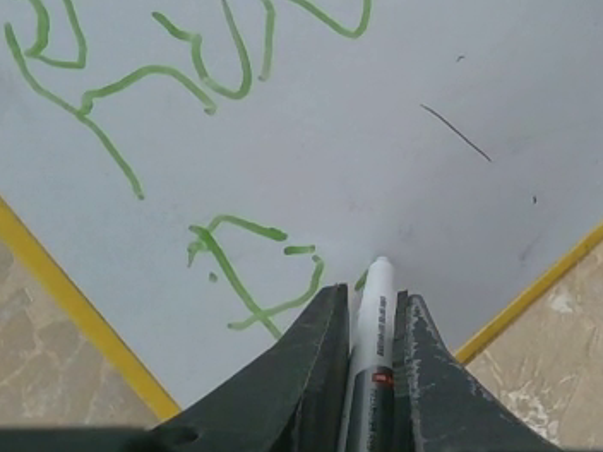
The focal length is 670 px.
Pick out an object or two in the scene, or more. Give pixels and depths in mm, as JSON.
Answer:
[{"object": "marker", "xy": [374, 302], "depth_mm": 150}]

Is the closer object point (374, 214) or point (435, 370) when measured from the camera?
point (435, 370)

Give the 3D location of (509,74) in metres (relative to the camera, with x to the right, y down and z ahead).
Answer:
(0.067, -0.049, 0.206)

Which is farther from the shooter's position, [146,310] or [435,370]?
[146,310]

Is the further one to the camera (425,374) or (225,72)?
(225,72)

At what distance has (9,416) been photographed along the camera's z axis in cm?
25.5

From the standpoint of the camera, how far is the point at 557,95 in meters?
0.21

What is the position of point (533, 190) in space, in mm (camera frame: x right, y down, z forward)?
(79, -12, 220)

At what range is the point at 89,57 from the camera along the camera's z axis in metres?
0.16

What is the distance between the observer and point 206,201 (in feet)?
0.59

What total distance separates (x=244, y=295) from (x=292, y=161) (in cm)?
3.9

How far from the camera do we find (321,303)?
133 millimetres

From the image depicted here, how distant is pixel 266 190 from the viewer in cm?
18.4

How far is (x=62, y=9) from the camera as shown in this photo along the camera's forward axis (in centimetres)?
15.7

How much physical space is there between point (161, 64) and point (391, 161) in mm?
70

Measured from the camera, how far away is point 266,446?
6.9cm

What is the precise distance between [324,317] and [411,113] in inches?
3.63

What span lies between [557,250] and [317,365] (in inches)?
6.23
